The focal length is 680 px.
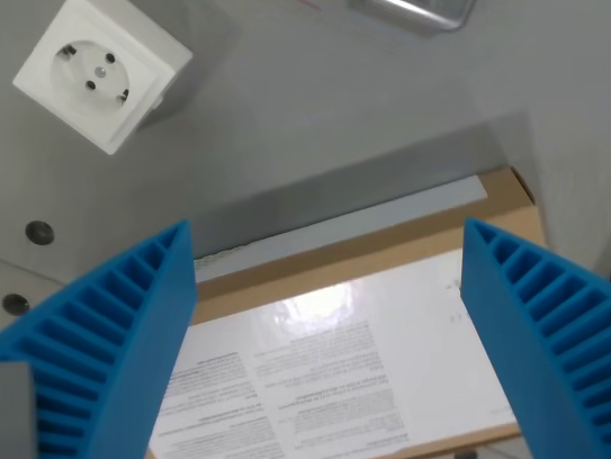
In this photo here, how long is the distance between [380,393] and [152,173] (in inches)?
7.72

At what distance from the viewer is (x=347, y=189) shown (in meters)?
0.427

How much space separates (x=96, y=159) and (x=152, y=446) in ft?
0.610

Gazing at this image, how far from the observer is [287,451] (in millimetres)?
440

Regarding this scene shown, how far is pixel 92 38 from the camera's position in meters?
0.345

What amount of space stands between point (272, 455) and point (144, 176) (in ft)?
0.644

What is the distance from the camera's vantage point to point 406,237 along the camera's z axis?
1.248ft

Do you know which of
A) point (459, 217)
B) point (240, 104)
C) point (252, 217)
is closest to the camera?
point (459, 217)

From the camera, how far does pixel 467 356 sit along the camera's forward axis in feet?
1.318

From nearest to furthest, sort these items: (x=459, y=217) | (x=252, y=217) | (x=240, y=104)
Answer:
1. (x=459, y=217)
2. (x=240, y=104)
3. (x=252, y=217)

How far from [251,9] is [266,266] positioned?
0.147m

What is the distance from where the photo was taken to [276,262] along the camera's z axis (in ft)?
1.333

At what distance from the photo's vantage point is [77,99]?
365mm

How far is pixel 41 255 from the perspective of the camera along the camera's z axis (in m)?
0.455

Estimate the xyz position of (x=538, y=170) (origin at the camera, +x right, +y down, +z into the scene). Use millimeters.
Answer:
(144, -36, 417)

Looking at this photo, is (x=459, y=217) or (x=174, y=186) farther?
(x=174, y=186)

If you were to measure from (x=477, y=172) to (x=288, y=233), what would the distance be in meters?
0.124

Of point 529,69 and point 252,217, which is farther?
point 252,217

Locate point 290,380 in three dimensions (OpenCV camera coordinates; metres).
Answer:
(-0.009, 0.092, 0.415)

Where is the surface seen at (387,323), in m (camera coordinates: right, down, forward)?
(0.048, 0.055, 0.396)

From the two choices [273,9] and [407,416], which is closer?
[273,9]

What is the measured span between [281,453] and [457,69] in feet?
0.864

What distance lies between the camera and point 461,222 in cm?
37.5
